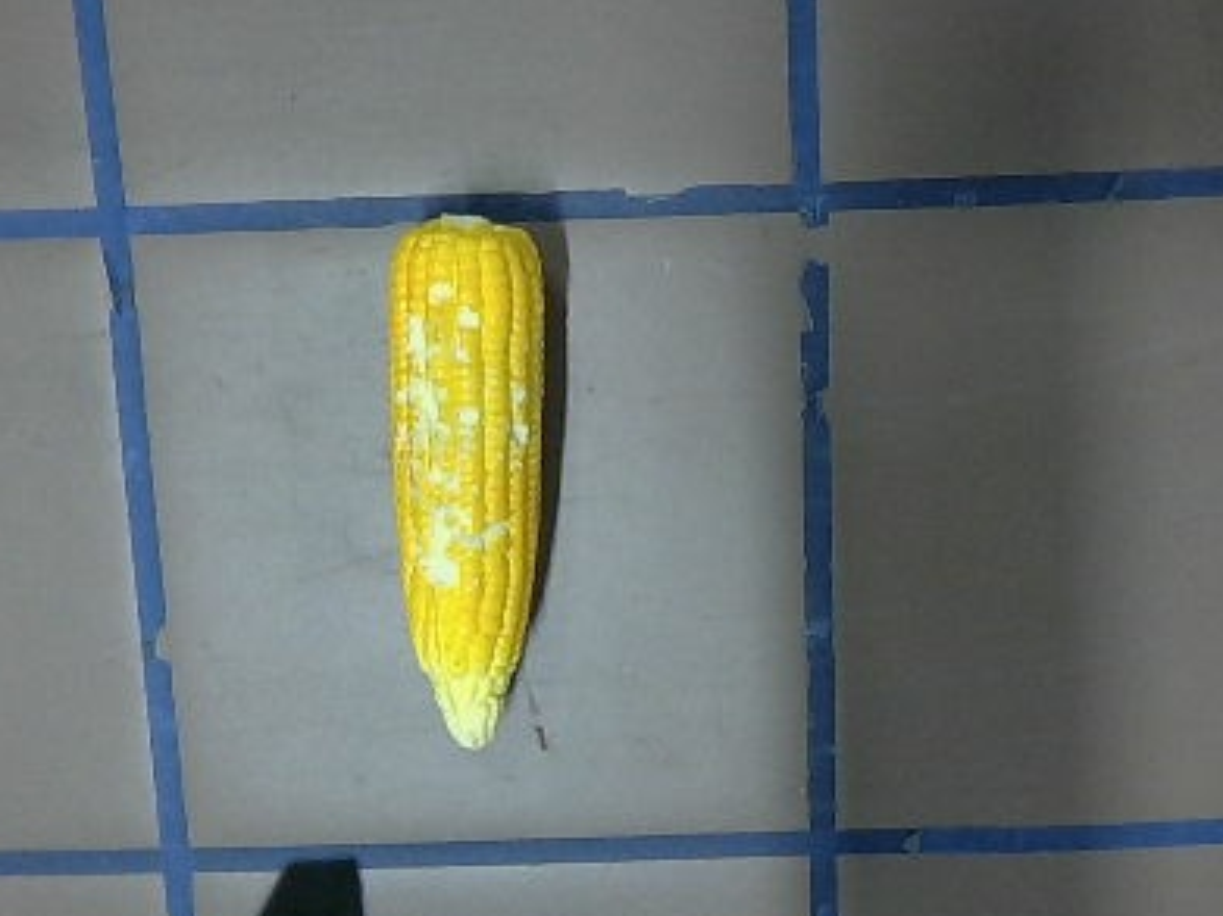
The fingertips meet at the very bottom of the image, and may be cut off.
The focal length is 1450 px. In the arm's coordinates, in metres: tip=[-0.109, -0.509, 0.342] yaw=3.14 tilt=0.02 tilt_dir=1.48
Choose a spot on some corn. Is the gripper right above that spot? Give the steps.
Corn: at (461, 276)
Going straight down, the gripper lands at: (725, 402)
Error right in the picture ≈ -0.082 m
Error up in the picture ≈ 0.049 m
Picture right, in the arm's axes = (cos(yaw), sin(yaw)) = (cos(3.14), sin(3.14)) = (-1.000, 0.002)
Picture up, in the arm's axes = (-sin(yaw), cos(yaw)) = (-0.002, -1.000)
Move = error right · picture right + error up · picture up = -0.082 · (-1.000, 0.002) + 0.049 · (-0.002, -1.000) = (0.082, -0.049) m
New position = tip + move = (-0.109, -0.509) + (0.082, -0.049) = (-0.027, -0.558) m
Distance to move = √(0.082² + (-0.049)²) = 0.096 m
Lined up (within 0.02 m)? 0.096 ≥ 0.02, so no
